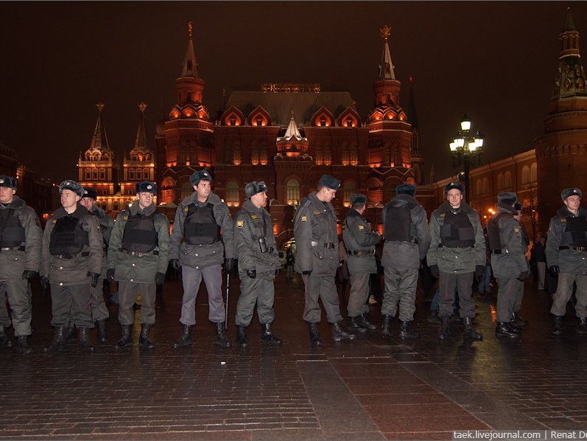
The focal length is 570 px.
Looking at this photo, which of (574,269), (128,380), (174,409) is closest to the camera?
(174,409)

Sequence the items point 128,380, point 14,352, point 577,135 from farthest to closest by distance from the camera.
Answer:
1. point 577,135
2. point 14,352
3. point 128,380

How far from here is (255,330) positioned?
366 inches

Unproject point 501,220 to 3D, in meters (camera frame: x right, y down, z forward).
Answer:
(3.25, 0.01, 8.88)

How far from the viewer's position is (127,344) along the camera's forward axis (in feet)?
25.9

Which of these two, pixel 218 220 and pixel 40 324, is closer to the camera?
pixel 218 220

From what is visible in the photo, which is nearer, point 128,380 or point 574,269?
point 128,380

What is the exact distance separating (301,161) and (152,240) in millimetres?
56503

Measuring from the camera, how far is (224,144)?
68111mm

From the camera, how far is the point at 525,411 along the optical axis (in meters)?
4.72

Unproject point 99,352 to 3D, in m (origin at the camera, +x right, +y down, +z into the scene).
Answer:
(-2.52, 1.71, 7.39)

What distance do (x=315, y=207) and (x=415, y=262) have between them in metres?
1.67

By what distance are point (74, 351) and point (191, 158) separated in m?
59.9

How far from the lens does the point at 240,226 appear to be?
7942mm

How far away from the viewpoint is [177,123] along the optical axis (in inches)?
2624

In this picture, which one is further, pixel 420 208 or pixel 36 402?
pixel 420 208

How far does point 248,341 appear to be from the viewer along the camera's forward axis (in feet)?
26.8

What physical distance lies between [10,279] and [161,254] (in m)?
2.01

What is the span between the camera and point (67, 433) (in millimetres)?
4244

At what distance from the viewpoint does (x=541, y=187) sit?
65.5 metres

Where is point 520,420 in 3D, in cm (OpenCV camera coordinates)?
(179, 158, 449)

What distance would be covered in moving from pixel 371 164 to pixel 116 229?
2456 inches

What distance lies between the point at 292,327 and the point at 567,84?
227 feet
